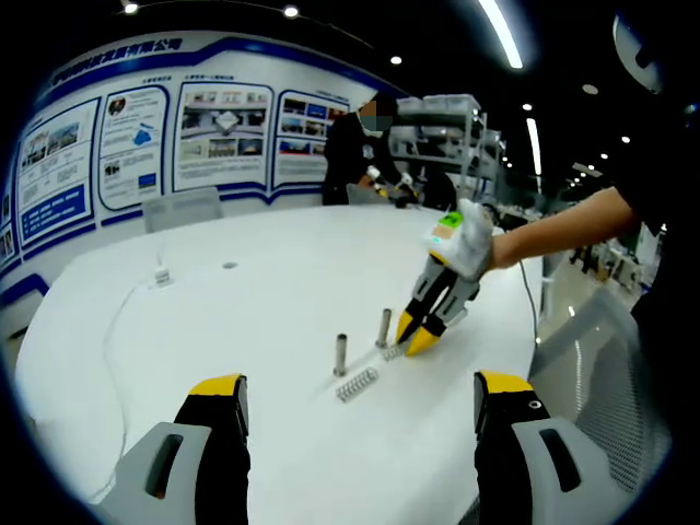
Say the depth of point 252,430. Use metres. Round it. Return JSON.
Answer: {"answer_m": 0.17}
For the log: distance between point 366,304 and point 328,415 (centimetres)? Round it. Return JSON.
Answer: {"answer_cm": 23}
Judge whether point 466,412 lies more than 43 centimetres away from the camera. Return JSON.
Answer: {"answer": false}
